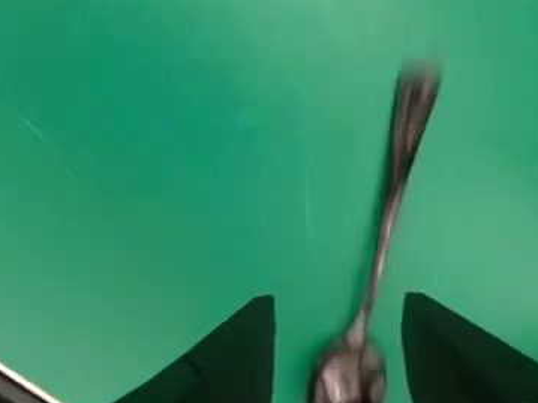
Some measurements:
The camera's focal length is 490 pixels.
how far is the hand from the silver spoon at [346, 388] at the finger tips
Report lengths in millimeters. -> approx. 148 mm
